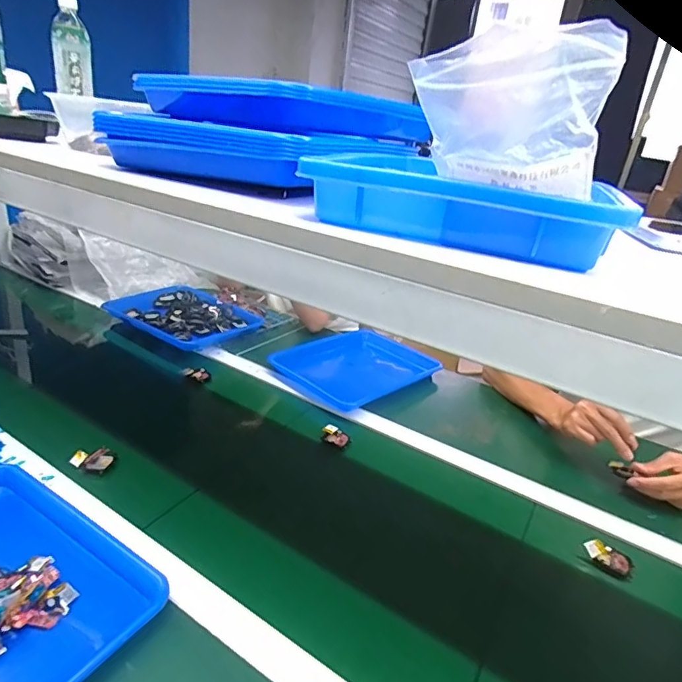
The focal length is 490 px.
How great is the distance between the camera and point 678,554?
0.641m

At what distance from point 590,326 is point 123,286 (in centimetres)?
121.2

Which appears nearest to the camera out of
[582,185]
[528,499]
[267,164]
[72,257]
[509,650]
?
[582,185]

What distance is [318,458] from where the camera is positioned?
0.779 metres

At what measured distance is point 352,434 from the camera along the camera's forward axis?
0.819 m

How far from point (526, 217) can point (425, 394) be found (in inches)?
28.25

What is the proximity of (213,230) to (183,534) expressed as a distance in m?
0.416

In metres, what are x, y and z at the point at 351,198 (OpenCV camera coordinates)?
(0.007, -0.098, 0.337)

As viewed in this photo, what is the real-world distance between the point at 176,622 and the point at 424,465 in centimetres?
42.1

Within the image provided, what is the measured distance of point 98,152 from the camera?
57.1 cm

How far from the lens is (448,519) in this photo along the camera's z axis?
67.9 centimetres

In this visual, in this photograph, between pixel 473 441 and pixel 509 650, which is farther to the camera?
pixel 473 441

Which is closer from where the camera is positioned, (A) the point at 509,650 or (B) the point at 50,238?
(A) the point at 509,650

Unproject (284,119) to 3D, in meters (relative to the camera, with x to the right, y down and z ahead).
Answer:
(-0.057, -0.220, 0.485)

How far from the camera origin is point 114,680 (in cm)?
43.9

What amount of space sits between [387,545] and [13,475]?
502 mm

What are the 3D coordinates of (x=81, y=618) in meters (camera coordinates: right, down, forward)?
(-0.264, 0.282, 0.485)

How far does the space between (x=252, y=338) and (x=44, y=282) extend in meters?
0.580

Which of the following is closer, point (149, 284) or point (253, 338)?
point (253, 338)

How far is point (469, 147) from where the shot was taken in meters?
0.297

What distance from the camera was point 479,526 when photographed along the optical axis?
66.1cm

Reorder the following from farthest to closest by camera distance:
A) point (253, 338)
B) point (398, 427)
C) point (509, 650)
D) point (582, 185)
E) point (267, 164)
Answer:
point (253, 338) → point (398, 427) → point (509, 650) → point (267, 164) → point (582, 185)

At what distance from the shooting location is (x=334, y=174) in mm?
332
